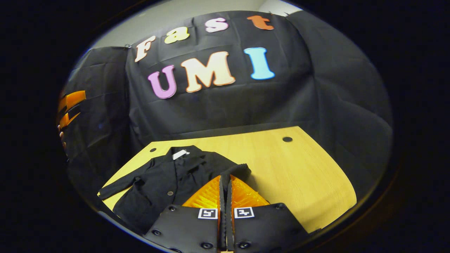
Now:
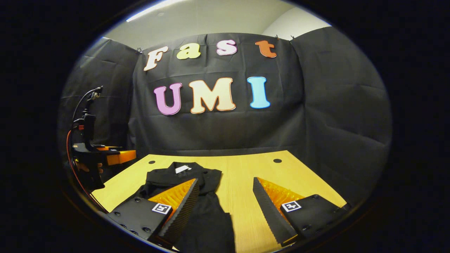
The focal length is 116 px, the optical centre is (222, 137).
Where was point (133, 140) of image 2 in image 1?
[136, 129]
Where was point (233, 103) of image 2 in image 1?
[232, 76]
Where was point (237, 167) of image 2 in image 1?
[240, 148]
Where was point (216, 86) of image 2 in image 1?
[210, 61]
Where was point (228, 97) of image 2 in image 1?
[225, 71]
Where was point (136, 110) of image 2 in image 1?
[135, 100]
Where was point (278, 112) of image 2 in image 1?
[285, 83]
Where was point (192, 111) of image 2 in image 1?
[188, 90]
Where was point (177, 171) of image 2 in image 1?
[174, 157]
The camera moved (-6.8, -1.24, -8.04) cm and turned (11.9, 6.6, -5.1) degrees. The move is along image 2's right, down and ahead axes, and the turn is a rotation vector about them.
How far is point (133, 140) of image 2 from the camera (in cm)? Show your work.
Match in image 1: (136, 129)
Lens distortion: too large to triangulate
Depth ~ 94.5 cm
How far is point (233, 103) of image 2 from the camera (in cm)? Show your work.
Match in image 1: (232, 76)
Lens distortion: too large to triangulate
Depth ~ 86.2 cm
